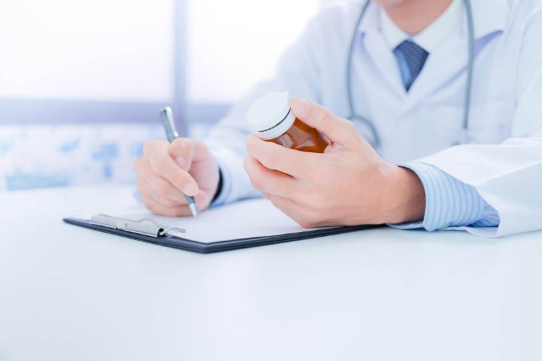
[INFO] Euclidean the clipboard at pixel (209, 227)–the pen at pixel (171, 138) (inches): 6.3
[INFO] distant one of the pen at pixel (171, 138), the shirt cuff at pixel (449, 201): pen
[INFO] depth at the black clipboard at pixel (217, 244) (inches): 24.9
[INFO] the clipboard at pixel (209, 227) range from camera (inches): 28.2
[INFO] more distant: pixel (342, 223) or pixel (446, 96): pixel (446, 96)
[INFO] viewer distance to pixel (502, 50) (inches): 37.1
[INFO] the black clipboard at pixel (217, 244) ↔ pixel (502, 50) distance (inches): 21.7
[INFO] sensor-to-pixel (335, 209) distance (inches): 27.0
